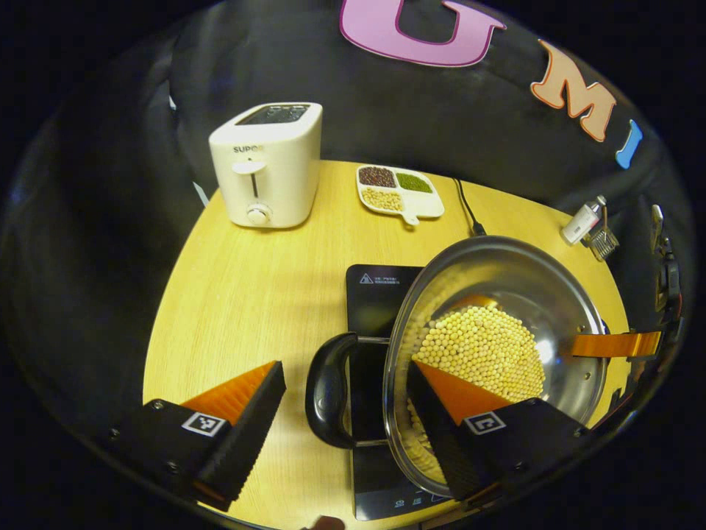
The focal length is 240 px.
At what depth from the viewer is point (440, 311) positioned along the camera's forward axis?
7.92 inches

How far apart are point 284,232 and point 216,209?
0.13m

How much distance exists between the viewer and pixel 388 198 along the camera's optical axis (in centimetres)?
38.9

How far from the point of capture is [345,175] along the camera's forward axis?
1.387ft

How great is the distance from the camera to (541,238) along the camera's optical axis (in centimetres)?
44.1

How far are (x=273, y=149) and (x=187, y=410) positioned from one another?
25.5cm

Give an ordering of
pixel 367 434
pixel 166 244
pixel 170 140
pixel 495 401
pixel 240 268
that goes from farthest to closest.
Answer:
pixel 166 244 > pixel 170 140 > pixel 240 268 > pixel 367 434 > pixel 495 401

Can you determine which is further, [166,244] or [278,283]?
[166,244]

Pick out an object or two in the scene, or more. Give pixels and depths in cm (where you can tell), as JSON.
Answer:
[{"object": "black loop handle", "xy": [329, 389]}, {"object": "wooden table", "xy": [240, 295], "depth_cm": 25.0}, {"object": "divided dish", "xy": [398, 191], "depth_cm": 40.2}, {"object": "induction cooktop", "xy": [380, 295], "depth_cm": 22.9}, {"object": "toaster", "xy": [266, 165], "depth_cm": 22.3}]

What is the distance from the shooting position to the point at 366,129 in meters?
0.40

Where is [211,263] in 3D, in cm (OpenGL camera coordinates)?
(-18.3, 0.2, -26.6)

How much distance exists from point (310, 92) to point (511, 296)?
48.5 centimetres

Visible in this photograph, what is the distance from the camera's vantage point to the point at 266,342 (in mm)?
223

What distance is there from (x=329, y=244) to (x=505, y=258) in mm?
220

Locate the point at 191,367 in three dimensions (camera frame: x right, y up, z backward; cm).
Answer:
(-17.3, -12.5, -18.6)

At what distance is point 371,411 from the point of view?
0.526 ft

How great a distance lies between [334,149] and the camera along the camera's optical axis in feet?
1.45

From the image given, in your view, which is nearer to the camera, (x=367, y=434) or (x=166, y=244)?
(x=367, y=434)
